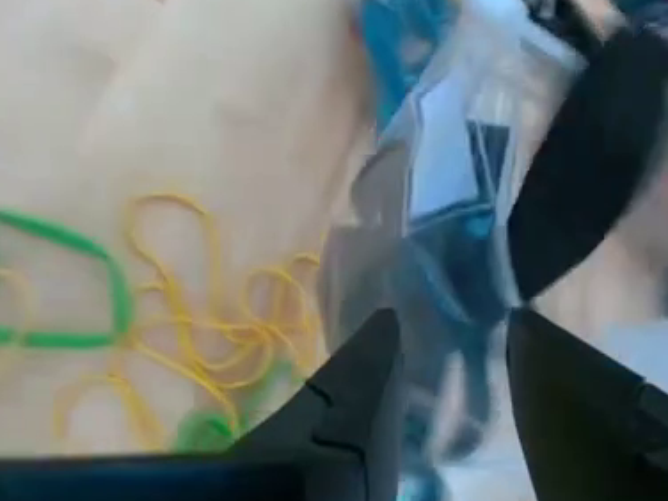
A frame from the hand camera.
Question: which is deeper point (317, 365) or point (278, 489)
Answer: point (317, 365)

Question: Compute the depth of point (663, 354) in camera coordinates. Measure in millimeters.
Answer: around 432 mm

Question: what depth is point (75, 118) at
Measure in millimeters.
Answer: around 251 mm

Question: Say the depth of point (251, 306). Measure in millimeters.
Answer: around 281 mm

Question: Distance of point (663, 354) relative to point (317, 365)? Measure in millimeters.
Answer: around 303 mm

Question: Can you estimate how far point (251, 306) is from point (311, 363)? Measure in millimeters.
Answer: around 44 mm

